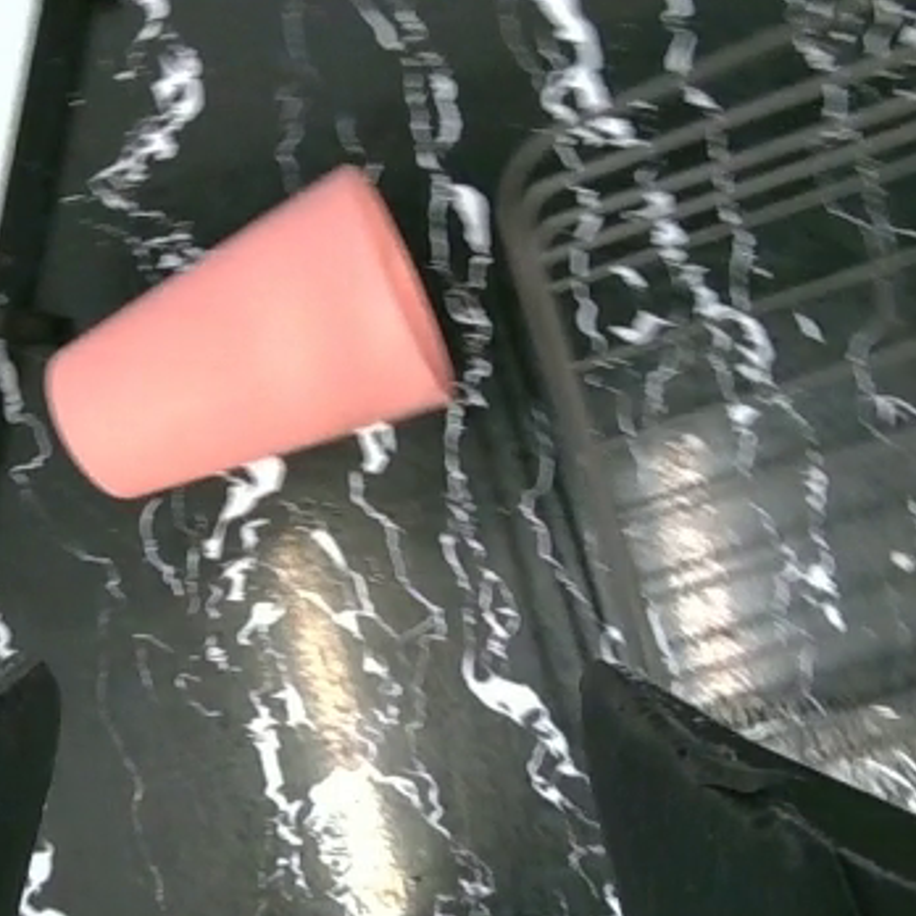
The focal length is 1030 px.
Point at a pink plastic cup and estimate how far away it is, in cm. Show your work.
Position in the image: (298, 338)
Opposite edges: (197, 266), (283, 452)
Apparent size = √((283 - 197)² + (452 - 266)²) = 205 px
Real size ≈ 7.0 cm
Depth = focal length × real size / apparent size = 1030 × 7.0 / 205 = 35.2 cm
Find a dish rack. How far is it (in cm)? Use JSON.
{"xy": [843, 272], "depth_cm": 37.9}
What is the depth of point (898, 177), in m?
0.37
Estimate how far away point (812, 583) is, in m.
0.39
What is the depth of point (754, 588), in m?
0.40
